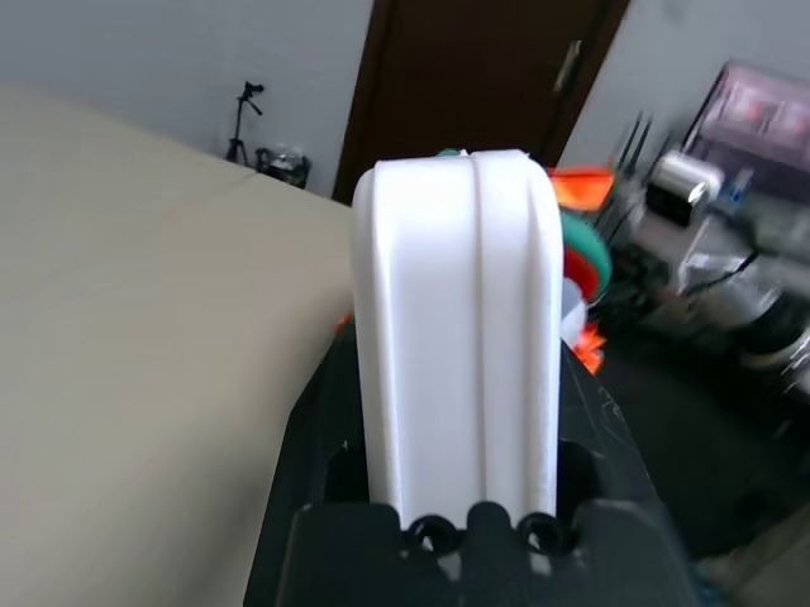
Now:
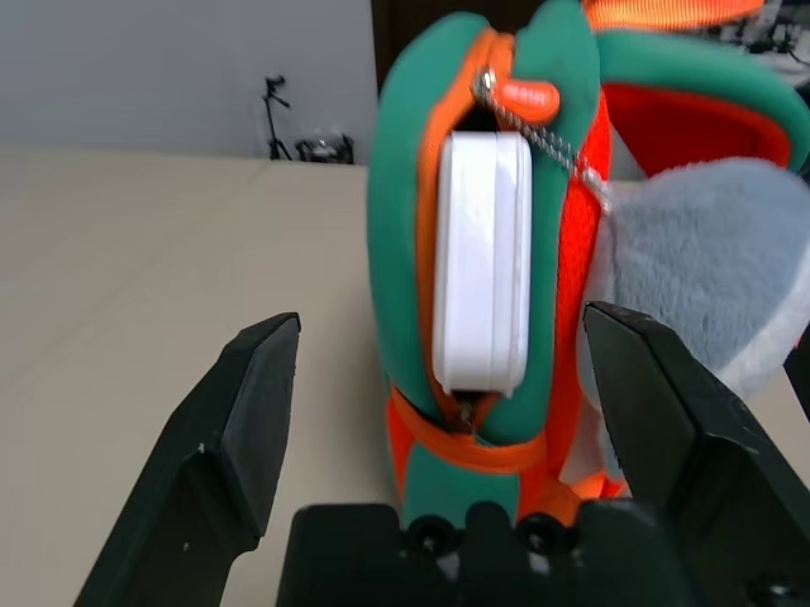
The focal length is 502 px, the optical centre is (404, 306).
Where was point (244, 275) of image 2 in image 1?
[230, 257]
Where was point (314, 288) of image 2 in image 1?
[285, 283]
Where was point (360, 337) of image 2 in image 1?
[315, 327]
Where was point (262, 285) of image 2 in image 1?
[244, 269]
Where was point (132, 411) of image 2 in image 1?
[137, 334]
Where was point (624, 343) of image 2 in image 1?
on the gripper
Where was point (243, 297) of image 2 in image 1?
[228, 274]
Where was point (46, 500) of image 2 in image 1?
[72, 378]
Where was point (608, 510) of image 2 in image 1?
on the gripper
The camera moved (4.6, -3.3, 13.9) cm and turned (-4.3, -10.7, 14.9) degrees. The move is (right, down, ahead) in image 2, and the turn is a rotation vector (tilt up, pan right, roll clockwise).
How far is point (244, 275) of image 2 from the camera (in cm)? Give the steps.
Same point in image 1: (230, 257)
Lens distortion: small
Without the rotation = (230, 257) rotated by (4.3, 10.7, -14.9) degrees = (317, 255)
Shift in x = 317 - 244 = 73 px
Pixels from centre = 317 - 404 = -87 px
Depth = (focal length * move right - pixels from centre * move ahead) / shift = (502 * 4.6 - (-87) * 13.9) / 73 = (2309.2 - (-1209.3)) / 73 = 3518.5 / 73 = 48.2 cm
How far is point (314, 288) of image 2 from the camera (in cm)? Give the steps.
Same point in image 1: (285, 283)
Lens distortion: small
Without the rotation = (285, 283) rotated by (4.3, 10.7, -14.9) degrees = (373, 265)
Shift in x = 373 - 314 = 59 px
Pixels from centre = 373 - 404 = -31 px
Depth = (focal length * move right - pixels from centre * move ahead) / shift = (502 * 4.6 - (-31) * 13.9) / 59 = (2309.2 - (-430.9)) / 59 = 2740.1 / 59 = 46.4 cm
